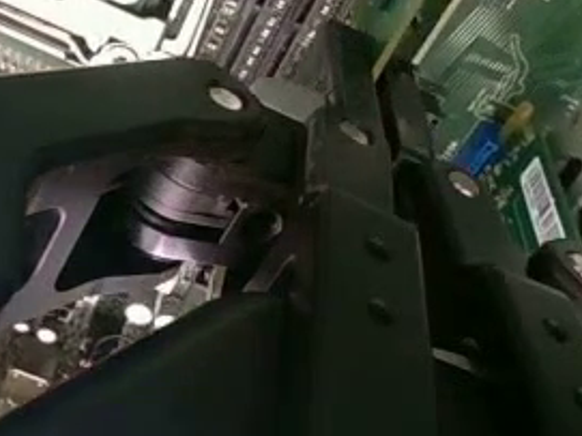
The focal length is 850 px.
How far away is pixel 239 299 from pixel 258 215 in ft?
0.10

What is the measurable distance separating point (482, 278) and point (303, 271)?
2.6 cm

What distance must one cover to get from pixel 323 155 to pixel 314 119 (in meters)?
0.01

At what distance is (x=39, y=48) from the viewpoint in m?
0.21

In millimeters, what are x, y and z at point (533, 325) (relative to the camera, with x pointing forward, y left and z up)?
(98, -27, -12)

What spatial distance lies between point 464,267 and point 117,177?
4.6 centimetres

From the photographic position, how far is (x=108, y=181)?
4.02 inches

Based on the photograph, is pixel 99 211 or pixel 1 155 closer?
pixel 1 155

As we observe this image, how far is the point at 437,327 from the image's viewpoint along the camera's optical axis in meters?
0.11

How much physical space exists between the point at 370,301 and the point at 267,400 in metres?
0.02

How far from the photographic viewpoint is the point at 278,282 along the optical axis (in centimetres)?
10.0

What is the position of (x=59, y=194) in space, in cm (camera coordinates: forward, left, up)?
(9.5, 2.6, 0.3)

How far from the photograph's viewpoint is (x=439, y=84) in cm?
21.1

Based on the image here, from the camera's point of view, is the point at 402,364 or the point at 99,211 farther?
the point at 99,211

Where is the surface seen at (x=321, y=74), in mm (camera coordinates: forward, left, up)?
(151, -5, 26)

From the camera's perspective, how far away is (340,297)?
8.7 cm

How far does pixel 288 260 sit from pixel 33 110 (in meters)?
0.03

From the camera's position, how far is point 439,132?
0.722 ft

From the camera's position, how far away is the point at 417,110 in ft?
0.48

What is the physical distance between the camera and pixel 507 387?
0.09 meters
